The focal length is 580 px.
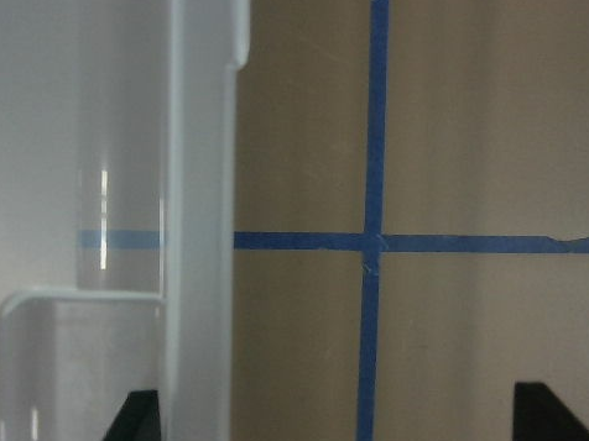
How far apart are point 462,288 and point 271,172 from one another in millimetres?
129

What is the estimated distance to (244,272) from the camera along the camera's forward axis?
32.8cm

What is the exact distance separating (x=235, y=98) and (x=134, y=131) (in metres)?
0.059

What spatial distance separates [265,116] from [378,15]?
83 mm

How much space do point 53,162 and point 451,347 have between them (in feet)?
0.814

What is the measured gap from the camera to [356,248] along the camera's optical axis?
1.080 ft

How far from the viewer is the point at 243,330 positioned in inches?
13.09

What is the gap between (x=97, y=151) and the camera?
31.3cm

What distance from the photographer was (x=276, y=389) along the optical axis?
1.110 feet

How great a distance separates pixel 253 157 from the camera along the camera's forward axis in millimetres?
319

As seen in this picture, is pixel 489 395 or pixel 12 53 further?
pixel 489 395

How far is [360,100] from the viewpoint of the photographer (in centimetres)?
31.8

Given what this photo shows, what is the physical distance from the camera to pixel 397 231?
329 mm

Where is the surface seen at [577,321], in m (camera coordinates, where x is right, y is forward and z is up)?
(0.166, 0.343, -0.060)

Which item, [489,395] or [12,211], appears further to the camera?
[489,395]

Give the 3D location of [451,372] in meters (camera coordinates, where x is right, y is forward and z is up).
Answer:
(0.092, 0.343, -0.089)

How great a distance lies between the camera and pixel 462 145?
324 mm

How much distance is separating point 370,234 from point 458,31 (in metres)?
0.123

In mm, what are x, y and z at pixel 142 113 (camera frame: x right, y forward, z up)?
(-83, 312, 59)

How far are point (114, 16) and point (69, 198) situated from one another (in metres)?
0.102

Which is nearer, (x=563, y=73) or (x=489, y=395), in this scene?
(x=563, y=73)
